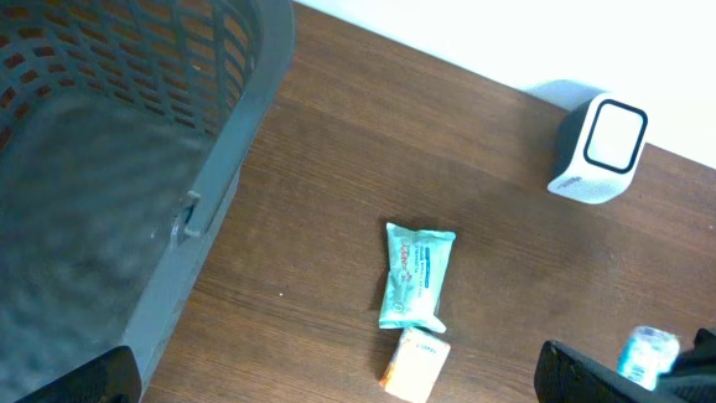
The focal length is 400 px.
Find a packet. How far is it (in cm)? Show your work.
Position in the image: (420, 248)
Edges: (412, 326), (421, 231)
Apparent size = √((421 − 412)² + (326 − 231)²) = 95 px
True size ≈ 11.6 cm
Distance = focal length × true size ÷ apparent size = 400 × 11.6 ÷ 95 = 48.8 cm
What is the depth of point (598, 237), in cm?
57.0
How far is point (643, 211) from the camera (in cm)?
59.4
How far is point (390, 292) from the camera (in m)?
0.484
